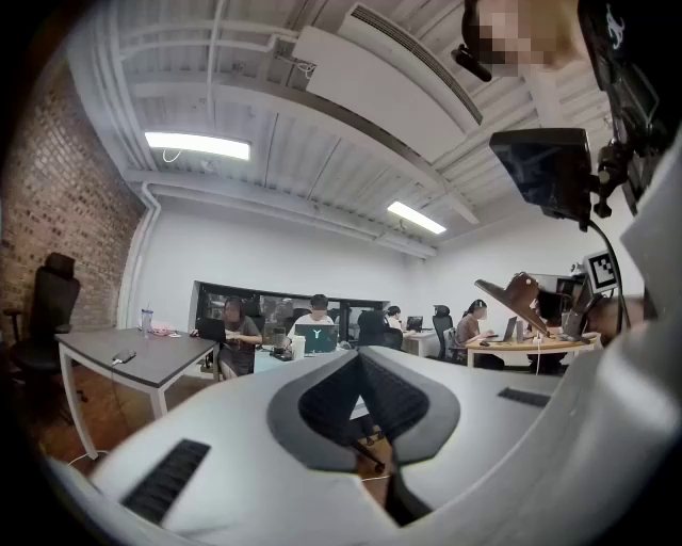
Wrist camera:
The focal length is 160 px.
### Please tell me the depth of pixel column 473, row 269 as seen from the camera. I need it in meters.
2.443 m from the camera.

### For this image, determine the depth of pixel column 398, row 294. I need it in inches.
It's roughly 132.0 in from the lens.

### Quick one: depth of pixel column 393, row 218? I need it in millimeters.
Pixel column 393, row 218 sits about 2934 mm away.

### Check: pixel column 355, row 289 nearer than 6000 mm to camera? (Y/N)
Y

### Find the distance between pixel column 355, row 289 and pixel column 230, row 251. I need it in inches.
My estimate is 83.7 in.

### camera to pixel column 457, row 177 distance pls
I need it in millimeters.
I'd say 1777 mm.

